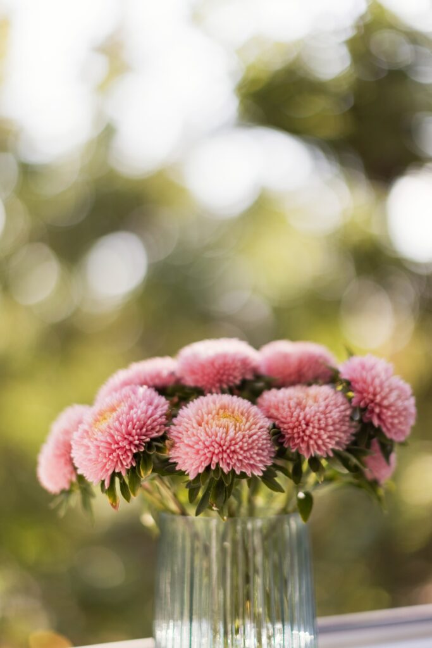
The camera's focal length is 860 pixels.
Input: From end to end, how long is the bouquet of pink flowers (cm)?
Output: I'd guess 25.1 cm.
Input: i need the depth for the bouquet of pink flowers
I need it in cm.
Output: 53.2 cm, roughly.
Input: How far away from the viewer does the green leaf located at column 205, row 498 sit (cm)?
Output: The depth is 54.2 cm.
